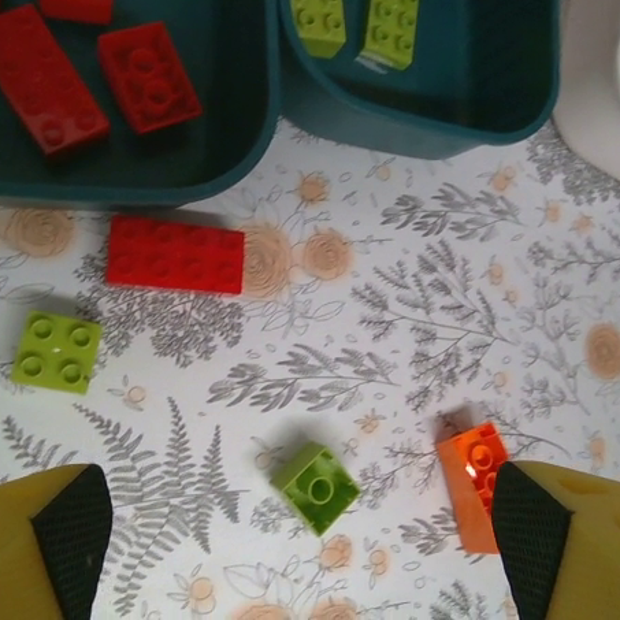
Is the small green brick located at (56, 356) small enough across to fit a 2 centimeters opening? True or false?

False.

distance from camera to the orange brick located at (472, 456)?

The orange brick located at (472, 456) sits about 29.8 centimeters away.

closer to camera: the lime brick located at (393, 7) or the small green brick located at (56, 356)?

It's the small green brick.

